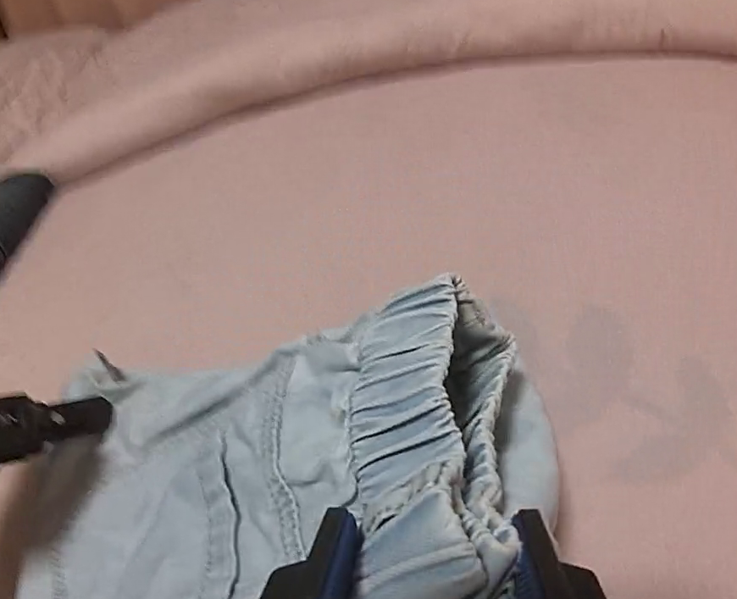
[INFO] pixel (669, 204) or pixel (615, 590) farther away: pixel (669, 204)
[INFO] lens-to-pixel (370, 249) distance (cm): 33
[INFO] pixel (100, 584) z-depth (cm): 20
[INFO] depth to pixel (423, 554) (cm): 11
